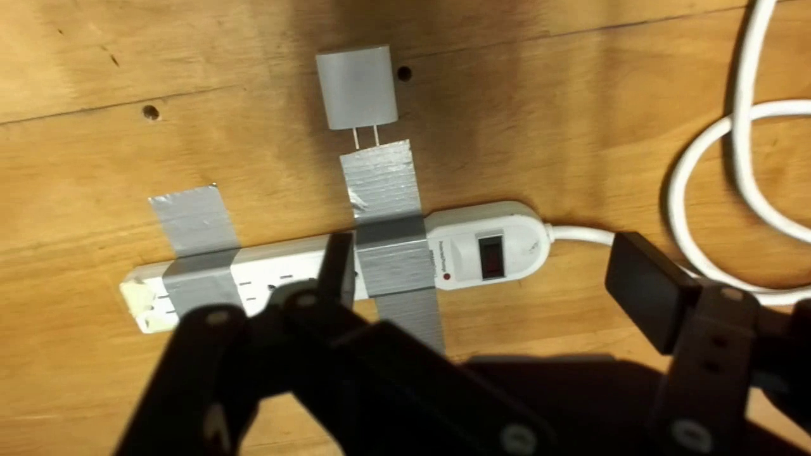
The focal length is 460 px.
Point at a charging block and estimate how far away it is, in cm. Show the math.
Location: (358, 88)
Edge pixels: (324, 103), (395, 92)
Size in the image = sqrt((395 - 324)^2 + (103 - 92)^2) = 72 px
Actual size: about 4.0 cm
Distance from the camera = focal length * actual size / size in the image = 460 * 4.0 / 72 = 25.6 cm
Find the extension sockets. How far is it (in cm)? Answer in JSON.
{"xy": [278, 266], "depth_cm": 30.7}
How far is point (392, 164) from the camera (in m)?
0.31
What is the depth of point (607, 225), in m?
0.33
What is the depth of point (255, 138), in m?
0.30
